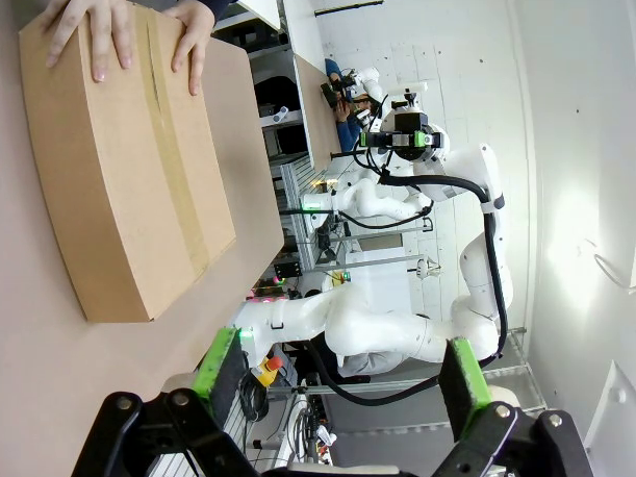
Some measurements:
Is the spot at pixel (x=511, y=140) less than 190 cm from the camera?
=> nope
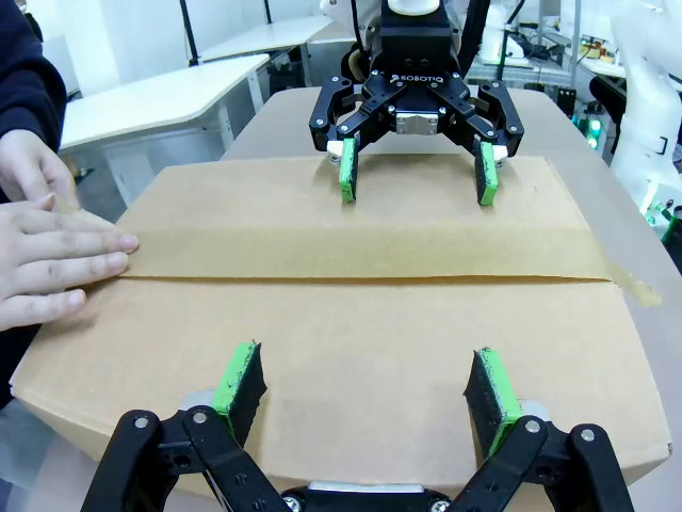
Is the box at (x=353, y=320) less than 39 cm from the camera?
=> yep
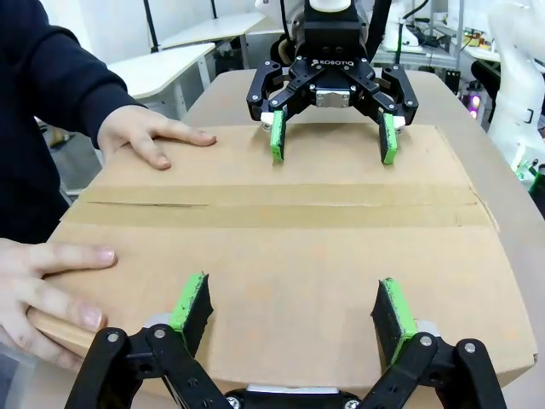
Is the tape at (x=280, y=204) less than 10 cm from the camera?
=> nope
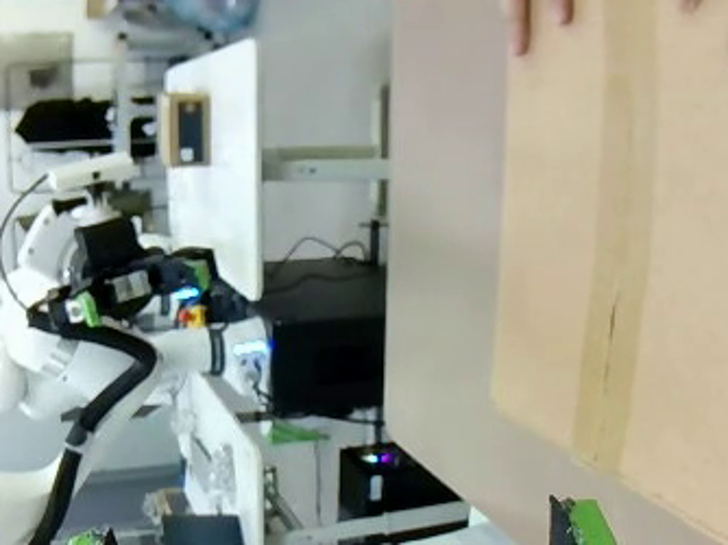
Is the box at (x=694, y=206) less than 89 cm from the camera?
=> yep
